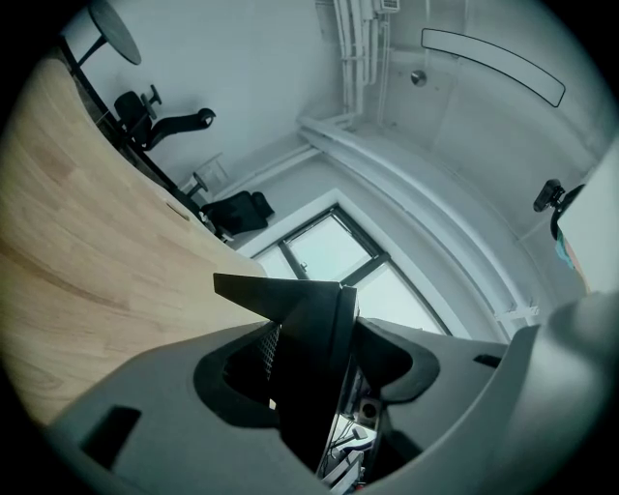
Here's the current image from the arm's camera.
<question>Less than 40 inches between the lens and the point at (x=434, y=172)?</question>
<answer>No</answer>
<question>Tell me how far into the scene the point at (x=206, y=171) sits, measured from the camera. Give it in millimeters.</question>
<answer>Around 1517 millimeters</answer>
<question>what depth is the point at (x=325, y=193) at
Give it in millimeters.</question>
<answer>Around 1694 millimeters</answer>
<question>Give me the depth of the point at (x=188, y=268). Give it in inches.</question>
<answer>Around 13.2 inches</answer>
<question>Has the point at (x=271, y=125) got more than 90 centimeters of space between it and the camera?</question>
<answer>Yes</answer>
